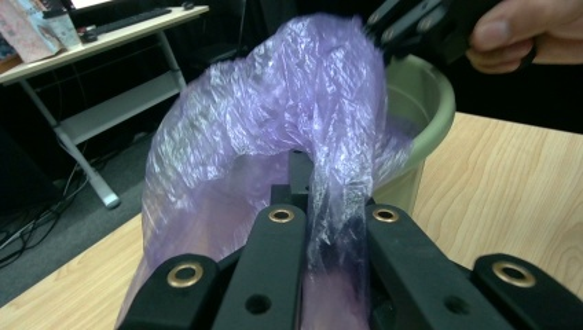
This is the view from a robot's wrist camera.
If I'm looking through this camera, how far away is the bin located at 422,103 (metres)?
I'd say 0.23 m.

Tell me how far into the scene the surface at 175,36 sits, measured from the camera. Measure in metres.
It's roughly 1.94 m from the lens.

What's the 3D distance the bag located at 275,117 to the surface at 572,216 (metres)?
It's about 0.37 m.

